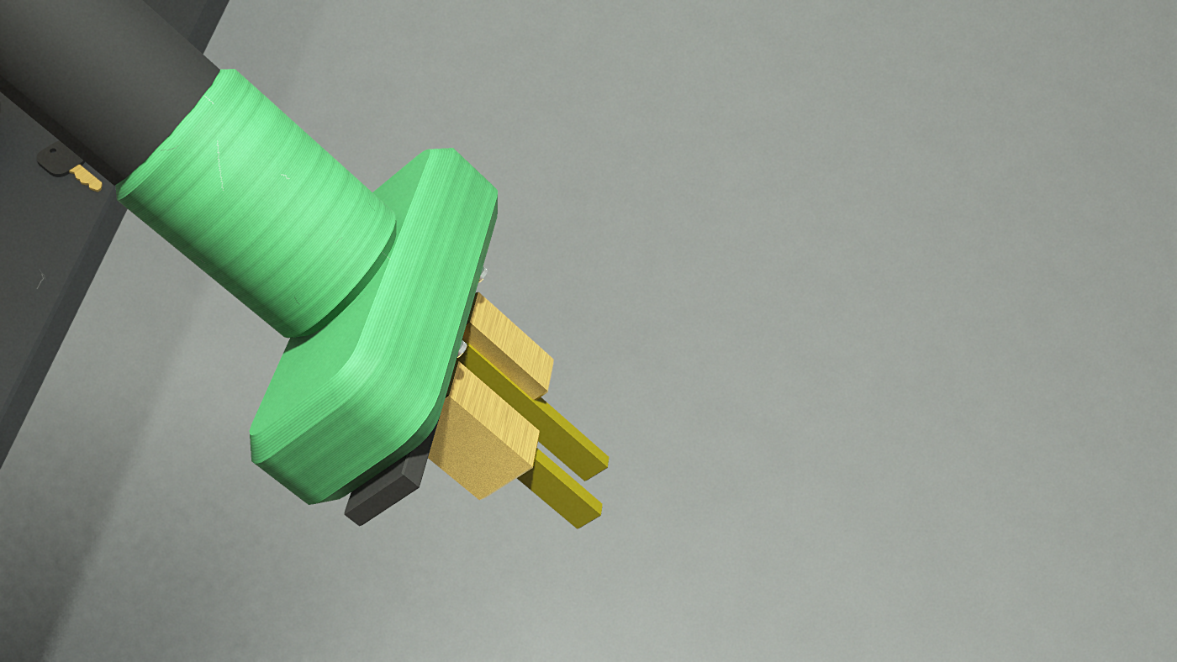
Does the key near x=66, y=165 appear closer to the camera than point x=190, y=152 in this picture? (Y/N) N
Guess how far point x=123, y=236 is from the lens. 1956mm
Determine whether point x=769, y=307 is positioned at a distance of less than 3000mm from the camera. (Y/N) Y
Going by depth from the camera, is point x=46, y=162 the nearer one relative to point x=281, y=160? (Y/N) N
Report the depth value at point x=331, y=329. 362mm
